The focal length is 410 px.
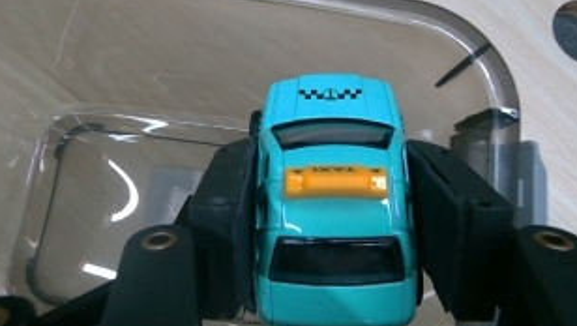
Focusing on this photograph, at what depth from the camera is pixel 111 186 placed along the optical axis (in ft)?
0.80

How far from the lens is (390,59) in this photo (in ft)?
0.87

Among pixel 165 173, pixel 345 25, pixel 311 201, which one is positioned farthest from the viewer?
pixel 345 25

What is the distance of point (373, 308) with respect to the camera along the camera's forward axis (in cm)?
7.3

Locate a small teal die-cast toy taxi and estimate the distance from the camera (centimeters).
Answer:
(332, 220), 7.5 centimeters

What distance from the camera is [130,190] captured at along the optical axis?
0.801 feet

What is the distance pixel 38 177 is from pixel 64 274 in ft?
0.20

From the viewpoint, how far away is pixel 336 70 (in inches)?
10.29

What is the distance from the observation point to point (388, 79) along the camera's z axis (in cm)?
26.2

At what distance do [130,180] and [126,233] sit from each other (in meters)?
0.03

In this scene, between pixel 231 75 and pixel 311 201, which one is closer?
pixel 311 201

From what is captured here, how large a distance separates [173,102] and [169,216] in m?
0.07

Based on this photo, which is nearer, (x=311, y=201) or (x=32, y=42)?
(x=311, y=201)

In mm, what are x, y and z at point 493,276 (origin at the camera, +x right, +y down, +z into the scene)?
(35, 19, 69)

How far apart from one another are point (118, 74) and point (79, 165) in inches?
2.41

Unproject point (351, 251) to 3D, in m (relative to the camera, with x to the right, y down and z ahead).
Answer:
(0.011, 0.016, 0.074)

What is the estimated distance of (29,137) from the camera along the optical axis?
0.25 metres

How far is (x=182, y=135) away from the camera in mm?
250
